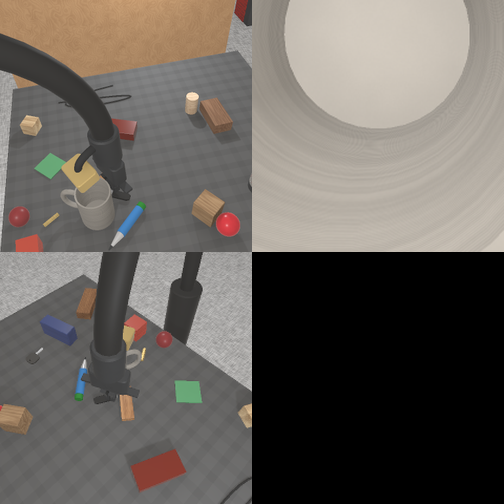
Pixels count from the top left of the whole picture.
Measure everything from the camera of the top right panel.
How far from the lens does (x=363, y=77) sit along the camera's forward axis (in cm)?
11.9

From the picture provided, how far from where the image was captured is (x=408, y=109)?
12.0 centimetres

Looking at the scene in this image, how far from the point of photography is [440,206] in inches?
2.27

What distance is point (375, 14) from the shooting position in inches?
4.45

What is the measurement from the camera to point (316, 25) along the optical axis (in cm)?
11.6

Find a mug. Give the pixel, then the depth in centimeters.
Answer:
(314,45), 11.8 centimeters

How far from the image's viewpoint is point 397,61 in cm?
11.6

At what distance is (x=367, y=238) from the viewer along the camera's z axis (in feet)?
0.193

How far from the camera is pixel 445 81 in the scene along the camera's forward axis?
11.6cm
